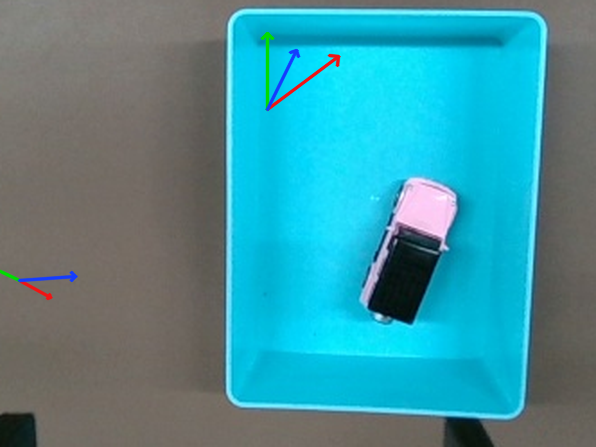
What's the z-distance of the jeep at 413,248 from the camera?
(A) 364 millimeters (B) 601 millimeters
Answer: B
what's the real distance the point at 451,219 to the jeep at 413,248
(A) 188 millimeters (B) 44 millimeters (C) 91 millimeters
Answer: B
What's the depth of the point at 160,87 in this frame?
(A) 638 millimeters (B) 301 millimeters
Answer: A
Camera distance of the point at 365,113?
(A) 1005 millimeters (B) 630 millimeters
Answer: B
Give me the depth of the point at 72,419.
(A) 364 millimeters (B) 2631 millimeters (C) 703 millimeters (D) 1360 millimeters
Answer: C
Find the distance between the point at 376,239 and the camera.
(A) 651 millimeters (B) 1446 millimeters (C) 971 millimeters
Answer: A
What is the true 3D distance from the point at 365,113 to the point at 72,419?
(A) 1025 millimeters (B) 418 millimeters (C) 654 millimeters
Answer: B
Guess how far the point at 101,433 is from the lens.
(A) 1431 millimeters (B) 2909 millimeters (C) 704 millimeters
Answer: C
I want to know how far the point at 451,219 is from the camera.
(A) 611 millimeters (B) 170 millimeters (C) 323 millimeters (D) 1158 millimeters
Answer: A
